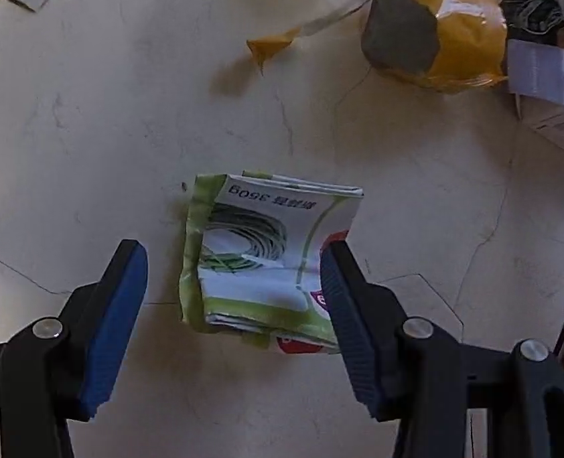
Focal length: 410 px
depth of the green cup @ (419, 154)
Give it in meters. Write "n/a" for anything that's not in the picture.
n/a
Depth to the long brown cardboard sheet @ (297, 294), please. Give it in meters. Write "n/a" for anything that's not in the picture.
n/a
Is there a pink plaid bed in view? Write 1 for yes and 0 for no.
0
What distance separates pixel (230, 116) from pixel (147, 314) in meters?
about 0.082 meters
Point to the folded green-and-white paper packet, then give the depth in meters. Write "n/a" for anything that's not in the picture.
(266, 254), 0.137 meters
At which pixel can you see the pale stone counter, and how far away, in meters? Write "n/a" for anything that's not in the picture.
(12, 153), 0.132 meters
